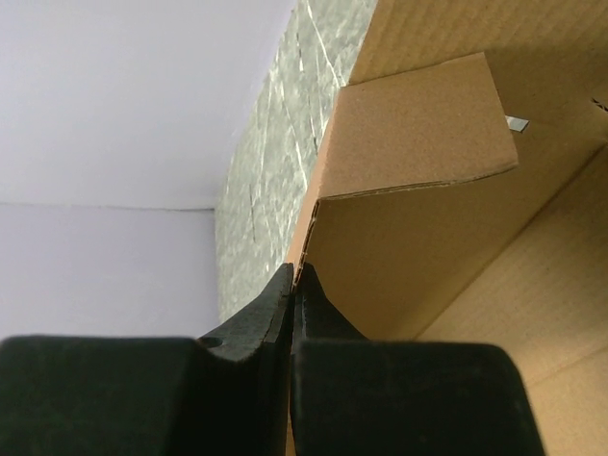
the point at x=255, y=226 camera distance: 0.564 meters.
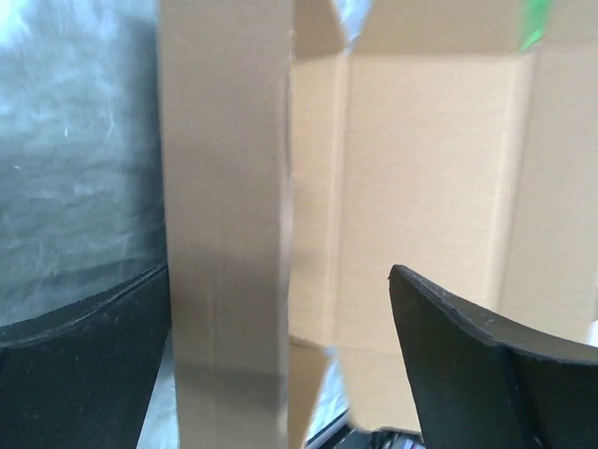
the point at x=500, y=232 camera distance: 0.177 meters.
